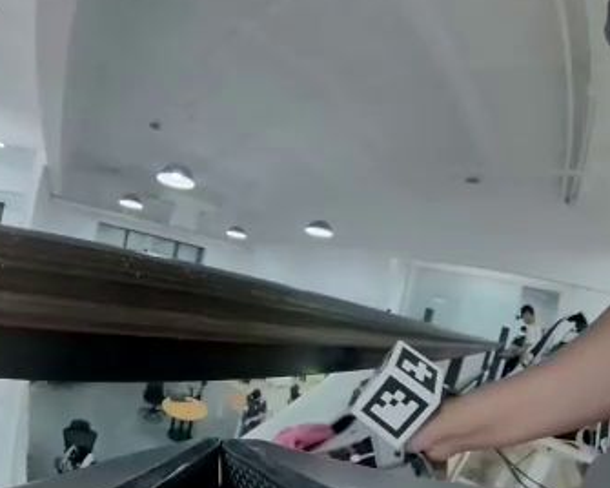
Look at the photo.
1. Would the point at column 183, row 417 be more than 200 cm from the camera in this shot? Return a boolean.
True
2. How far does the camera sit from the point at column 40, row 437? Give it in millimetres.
Approximately 2724 mm.
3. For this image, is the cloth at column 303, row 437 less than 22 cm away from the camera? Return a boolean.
False
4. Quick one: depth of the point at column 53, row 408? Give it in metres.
Maybe 3.727 m.
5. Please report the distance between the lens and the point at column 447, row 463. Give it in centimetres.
Somewhere near 25.9 cm.
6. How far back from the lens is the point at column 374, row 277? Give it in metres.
6.646 m, roughly.
